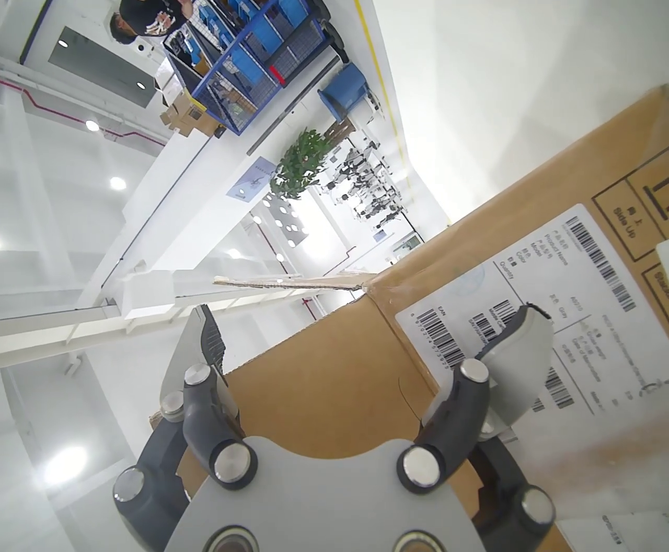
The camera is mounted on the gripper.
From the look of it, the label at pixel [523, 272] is 0.1 m from the camera.
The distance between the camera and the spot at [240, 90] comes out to 2.3 m.
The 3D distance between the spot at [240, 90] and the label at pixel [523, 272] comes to 3.0 m.
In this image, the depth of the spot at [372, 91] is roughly 2.7 m.
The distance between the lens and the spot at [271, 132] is 2.6 m.
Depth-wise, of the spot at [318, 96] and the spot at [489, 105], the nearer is the spot at [489, 105].
